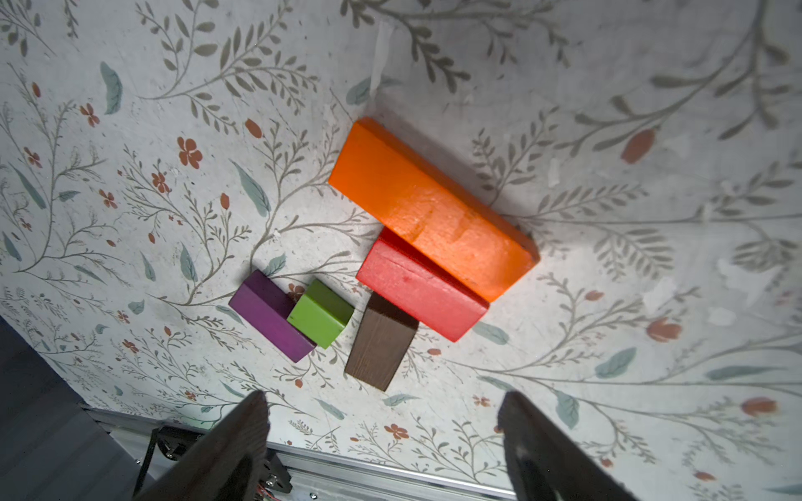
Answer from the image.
fingertips to the purple block at (268,314) (millimetres)	113
tool tip to the long orange block at (434,208) along axis (millimetres)	46
the long orange block at (434,208) vertical alignment error from the gripper axis, hand camera (millimetres; count down as positive)	-50
lateral correction for the green cube	left
